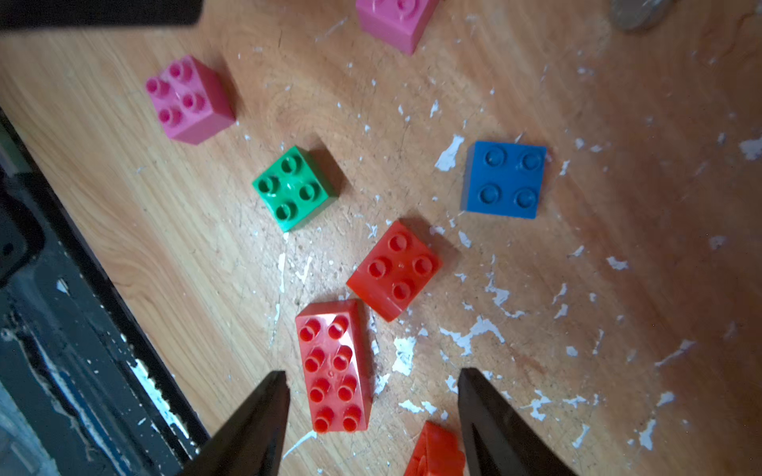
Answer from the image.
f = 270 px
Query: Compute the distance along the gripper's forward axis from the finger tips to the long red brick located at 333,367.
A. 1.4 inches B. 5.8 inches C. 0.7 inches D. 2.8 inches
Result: A
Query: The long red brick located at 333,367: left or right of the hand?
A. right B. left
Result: B
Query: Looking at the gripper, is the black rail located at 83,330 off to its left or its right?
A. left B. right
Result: A
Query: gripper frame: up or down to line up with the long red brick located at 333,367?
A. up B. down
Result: B
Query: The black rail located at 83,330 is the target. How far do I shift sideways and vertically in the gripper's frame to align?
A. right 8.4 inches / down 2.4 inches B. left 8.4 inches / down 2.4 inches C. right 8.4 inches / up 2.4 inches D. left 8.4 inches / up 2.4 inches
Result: B
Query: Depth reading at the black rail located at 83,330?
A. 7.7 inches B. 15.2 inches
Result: A
